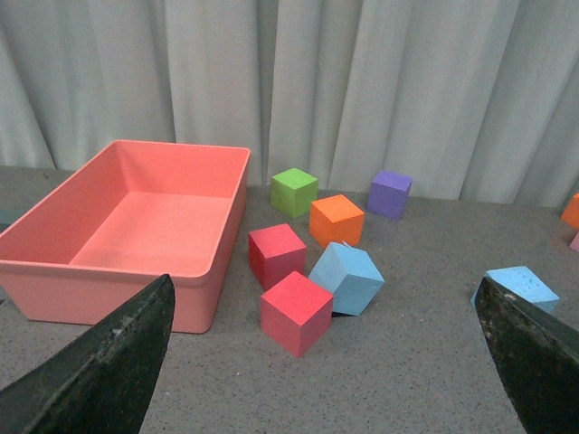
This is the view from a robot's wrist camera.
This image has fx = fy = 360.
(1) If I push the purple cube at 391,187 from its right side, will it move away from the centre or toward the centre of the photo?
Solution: toward the centre
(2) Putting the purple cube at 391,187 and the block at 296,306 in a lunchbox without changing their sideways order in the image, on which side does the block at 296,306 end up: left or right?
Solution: left
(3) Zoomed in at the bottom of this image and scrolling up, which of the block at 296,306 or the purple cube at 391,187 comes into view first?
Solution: the block
